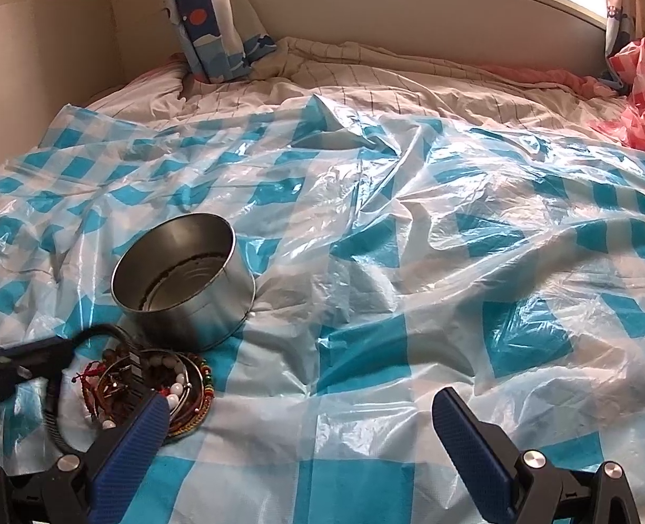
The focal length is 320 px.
Nearer to camera: the surface at [234, 339], or the surface at [210, 175]? -> the surface at [234, 339]
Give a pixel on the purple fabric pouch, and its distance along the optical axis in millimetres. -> not in the image
Can the camera see the blue checked plastic sheet right now? -> yes
camera distance: the surface at [246, 361] less than the surface at [526, 442]? -> no
